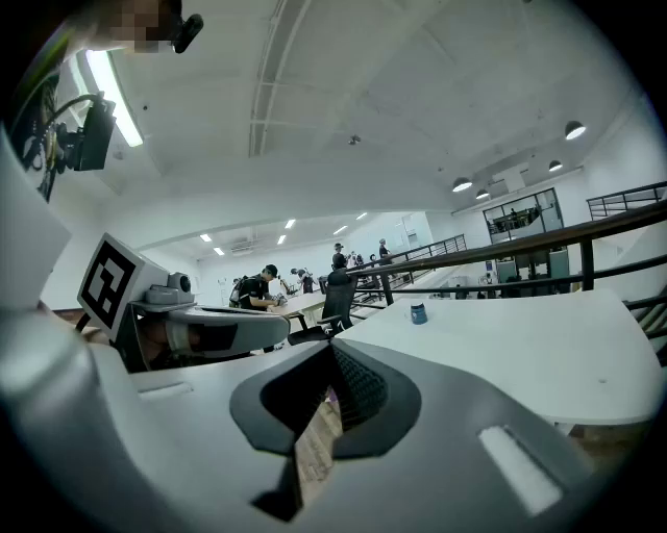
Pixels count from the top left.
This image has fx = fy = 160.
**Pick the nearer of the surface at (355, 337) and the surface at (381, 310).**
The surface at (355, 337).

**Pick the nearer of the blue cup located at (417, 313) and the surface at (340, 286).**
The blue cup located at (417, 313).

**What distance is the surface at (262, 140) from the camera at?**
~2.14 m.

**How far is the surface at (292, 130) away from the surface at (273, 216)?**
~1.58 m.

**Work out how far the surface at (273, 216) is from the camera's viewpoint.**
~2.65 m.

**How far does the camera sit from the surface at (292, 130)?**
~2.21 m.

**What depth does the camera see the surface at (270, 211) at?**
~2.62 m.

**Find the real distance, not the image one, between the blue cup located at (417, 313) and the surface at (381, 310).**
~0.35 m.

